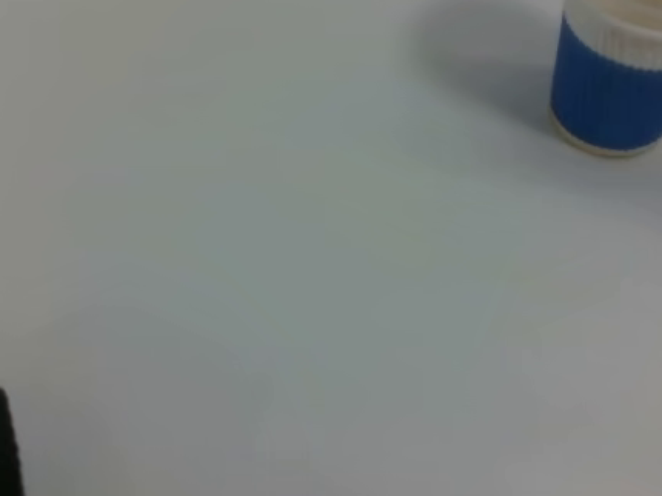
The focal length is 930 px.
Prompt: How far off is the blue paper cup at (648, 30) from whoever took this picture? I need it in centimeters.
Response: 34.6 centimeters

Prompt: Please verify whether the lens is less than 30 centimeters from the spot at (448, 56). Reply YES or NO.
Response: NO

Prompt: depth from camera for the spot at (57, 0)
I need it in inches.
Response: 19.1 inches

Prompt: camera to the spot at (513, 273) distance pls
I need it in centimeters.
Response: 39.4 centimeters

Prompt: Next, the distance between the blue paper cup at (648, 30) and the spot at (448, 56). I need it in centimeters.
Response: 12.9 centimeters

